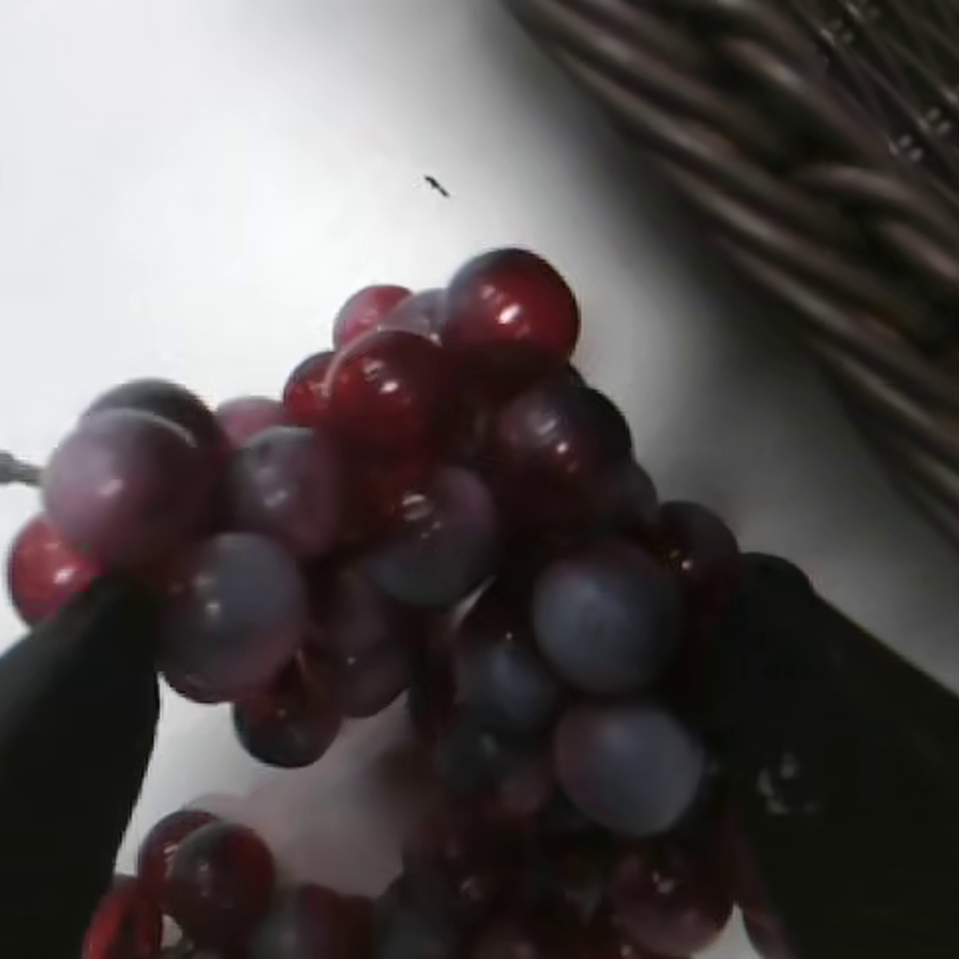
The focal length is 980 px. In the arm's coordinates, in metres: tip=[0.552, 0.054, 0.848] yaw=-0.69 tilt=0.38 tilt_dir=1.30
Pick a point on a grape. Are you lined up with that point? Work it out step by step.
Grape: pixel (444, 462)
Going straight down, the gripper lands at: (447, 627)
Offset right in the picture: about 0.001 m
Offset up in the picture: about 0.023 m
Picture right, in the arm's axes = (cos(yaw), sin(yaw)) = (cos(-0.69), sin(-0.69)) = (0.771, -0.637)
Picture up, in the arm's axes = (-sin(yaw), cos(yaw)) = (0.637, 0.771)
Move = offset right * picture right + offset up * picture up = 0.001 * (0.771, -0.637) + 0.023 * (0.637, 0.771) = (0.015, 0.017) m
Goal = tip + move = (0.552, 0.054) + (0.015, 0.017) = (0.567, 0.071) m
Length of the move = sqrt(0.015^2 + 0.017^2) = 0.023 m
Lined up (within 0.02 m)? 0.023 >= 0.02, so no
